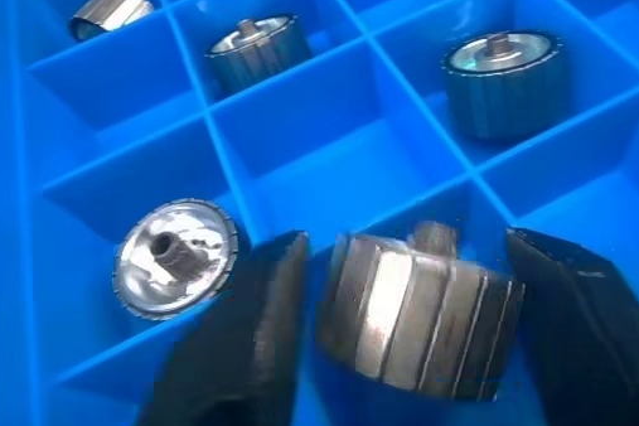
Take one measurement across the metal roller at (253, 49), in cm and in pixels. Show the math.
Actual size ~ 3.3 cm
Opposite edges: (212, 69), (300, 28)
Apparent size = sqrt((300 - 212)**2 + (69 - 28)**2) = 97 px
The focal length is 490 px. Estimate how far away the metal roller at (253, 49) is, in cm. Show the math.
Depth = focal length * actual size / apparent size = 490 * 3.3 / 97 = 16.7 cm
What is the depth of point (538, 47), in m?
0.139
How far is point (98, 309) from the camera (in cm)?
12.8
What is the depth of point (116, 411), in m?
0.113
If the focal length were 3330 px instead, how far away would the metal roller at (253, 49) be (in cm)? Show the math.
Depth = focal length * actual size / apparent size = 3330 * 3.3 / 97 = 113.3 cm
